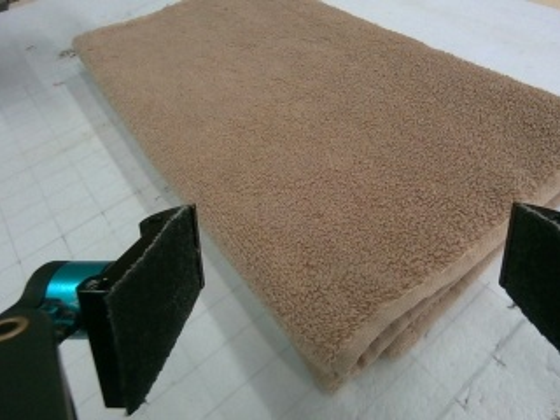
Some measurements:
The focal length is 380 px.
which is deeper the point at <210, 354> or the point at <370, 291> the point at <210, 354>
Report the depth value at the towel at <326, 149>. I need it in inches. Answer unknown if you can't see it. 7.9 inches
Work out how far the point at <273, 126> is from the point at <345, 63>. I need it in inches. 2.8 inches
